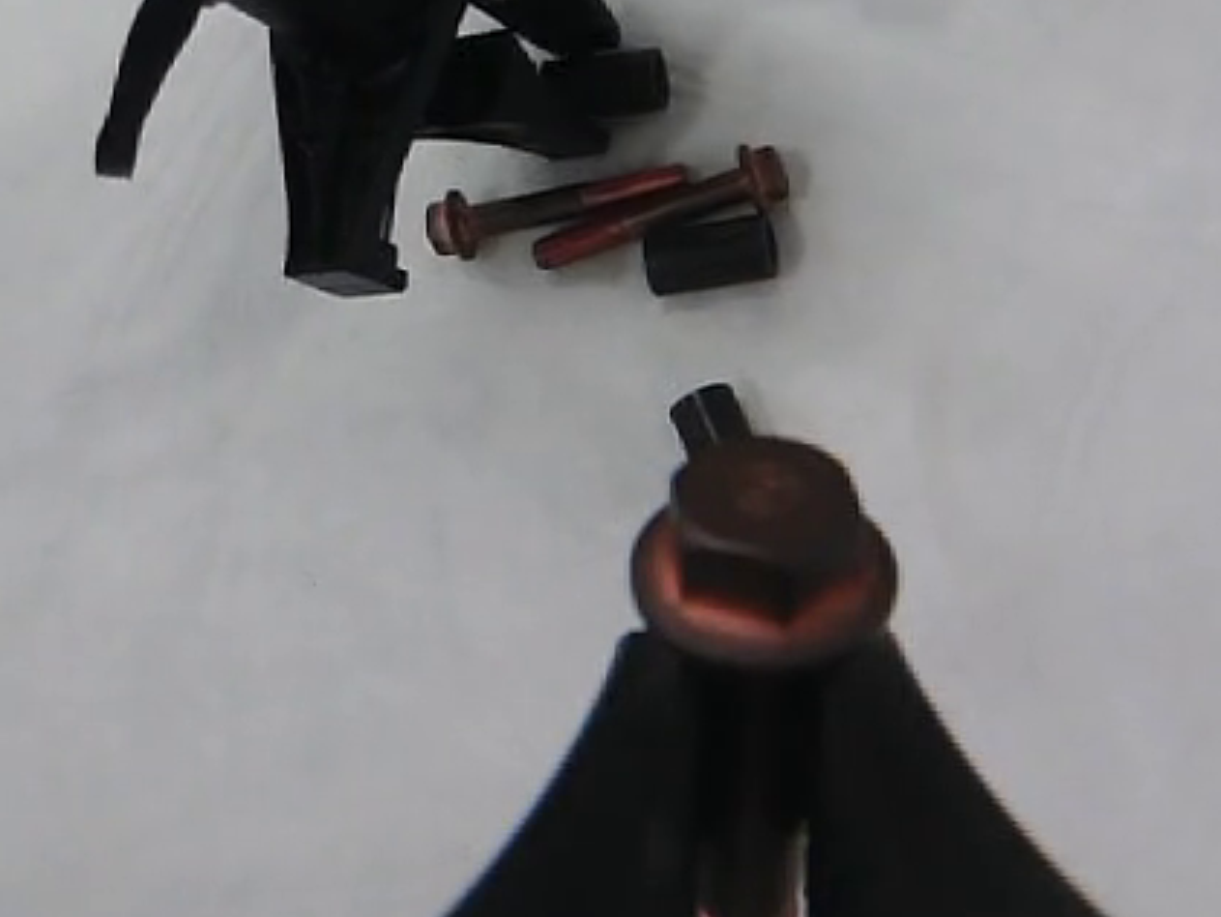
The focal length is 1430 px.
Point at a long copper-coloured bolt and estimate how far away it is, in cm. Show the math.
Position in the image: (755, 181)
Endpoints: (544, 239), (784, 170)
Size in the image = √((784 − 544)² + (239 − 170)²) = 250 px
Real size ≈ 6.8 cm
Distance = focal length × real size ÷ size in the image = 1430 × 6.8 ÷ 250 = 38.9 cm
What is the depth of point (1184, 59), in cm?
37.0
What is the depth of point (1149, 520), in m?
0.342
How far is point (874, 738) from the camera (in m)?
0.096
